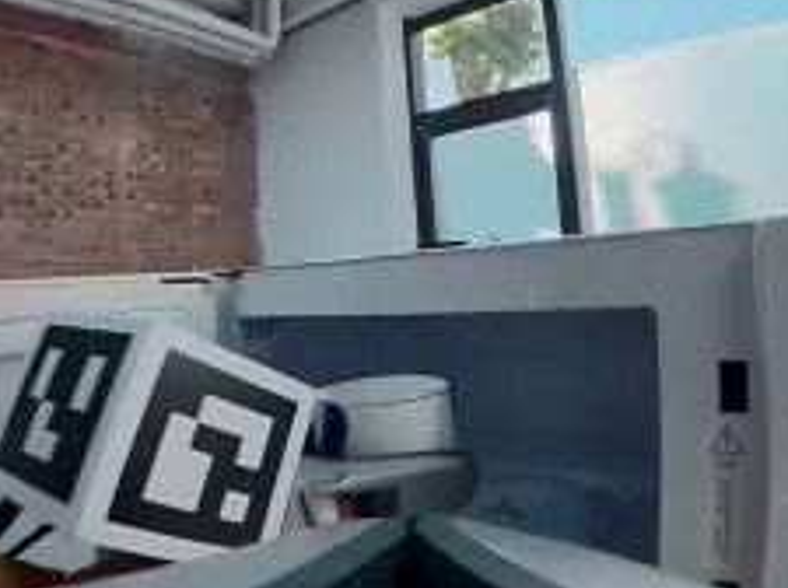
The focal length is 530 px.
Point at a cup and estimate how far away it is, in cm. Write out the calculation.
Location: (386, 425)
Edge pixels: (343, 420), (448, 412)
Apparent size = √((448 − 343)² + (420 − 412)²) = 105 px
Physical size ≈ 5.2 cm
Depth = focal length × physical size / apparent size = 530 × 5.2 / 105 = 26.2 cm
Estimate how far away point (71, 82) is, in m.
2.482
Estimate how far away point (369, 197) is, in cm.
293.3
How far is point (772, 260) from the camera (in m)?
0.168
